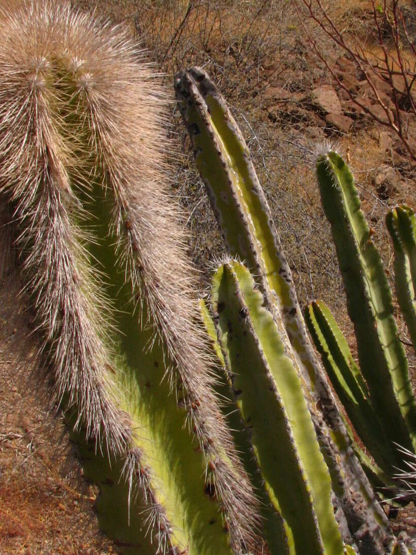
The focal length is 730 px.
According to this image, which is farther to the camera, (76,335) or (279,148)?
(279,148)

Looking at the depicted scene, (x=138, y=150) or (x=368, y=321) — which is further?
(x=368, y=321)

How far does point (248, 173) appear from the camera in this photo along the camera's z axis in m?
2.06

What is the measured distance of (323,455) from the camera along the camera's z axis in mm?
1882

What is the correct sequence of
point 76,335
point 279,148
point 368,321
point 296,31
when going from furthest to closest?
point 296,31
point 279,148
point 368,321
point 76,335

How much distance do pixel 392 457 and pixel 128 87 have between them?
172 centimetres

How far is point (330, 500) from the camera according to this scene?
1743 millimetres

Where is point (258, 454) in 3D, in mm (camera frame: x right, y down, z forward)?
(125, 430, 1776)

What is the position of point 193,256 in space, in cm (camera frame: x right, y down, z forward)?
(-9, -14, 473)

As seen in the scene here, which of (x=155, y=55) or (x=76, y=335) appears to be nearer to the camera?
(x=76, y=335)

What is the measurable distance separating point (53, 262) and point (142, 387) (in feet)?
1.06

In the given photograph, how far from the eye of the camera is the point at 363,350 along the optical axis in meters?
2.67

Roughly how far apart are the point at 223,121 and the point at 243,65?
507 cm

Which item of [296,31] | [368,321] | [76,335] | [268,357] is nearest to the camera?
[76,335]

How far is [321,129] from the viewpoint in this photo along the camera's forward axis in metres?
7.26

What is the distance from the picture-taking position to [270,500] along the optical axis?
178 cm

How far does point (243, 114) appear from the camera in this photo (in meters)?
5.77

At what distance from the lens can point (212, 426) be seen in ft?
5.20

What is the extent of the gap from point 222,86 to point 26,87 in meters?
5.09

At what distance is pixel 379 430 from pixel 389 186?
170 inches

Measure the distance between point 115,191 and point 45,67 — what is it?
30 cm

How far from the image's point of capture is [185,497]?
1512mm

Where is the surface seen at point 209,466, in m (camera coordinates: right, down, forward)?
(0.00, 0.39, 1.53)
